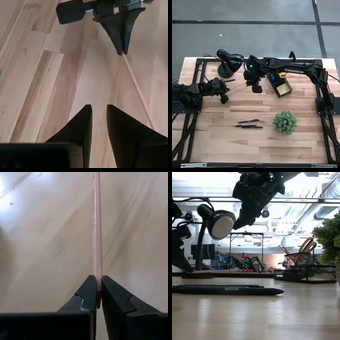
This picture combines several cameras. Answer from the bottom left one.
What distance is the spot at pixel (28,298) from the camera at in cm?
12.7 centimetres
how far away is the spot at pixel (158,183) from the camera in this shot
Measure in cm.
19.0 centimetres
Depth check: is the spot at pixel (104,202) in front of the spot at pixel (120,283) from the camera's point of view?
no
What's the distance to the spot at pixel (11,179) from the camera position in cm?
19.8 centimetres
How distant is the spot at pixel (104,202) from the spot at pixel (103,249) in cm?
6.4 centimetres
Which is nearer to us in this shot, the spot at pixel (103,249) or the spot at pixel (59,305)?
the spot at pixel (59,305)
